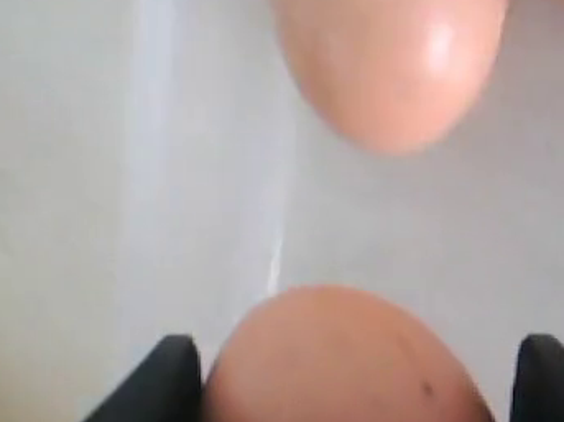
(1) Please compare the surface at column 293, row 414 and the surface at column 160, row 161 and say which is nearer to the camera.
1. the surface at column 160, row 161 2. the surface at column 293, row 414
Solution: 2
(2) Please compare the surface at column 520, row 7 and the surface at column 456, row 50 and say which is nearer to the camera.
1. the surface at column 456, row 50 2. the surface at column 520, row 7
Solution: 1
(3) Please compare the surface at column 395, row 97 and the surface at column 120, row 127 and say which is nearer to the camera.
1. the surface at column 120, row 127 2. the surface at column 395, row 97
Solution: 2
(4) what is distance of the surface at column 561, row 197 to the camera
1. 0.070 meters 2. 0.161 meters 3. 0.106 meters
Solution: 2
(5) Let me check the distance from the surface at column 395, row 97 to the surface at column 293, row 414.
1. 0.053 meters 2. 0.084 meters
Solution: 1
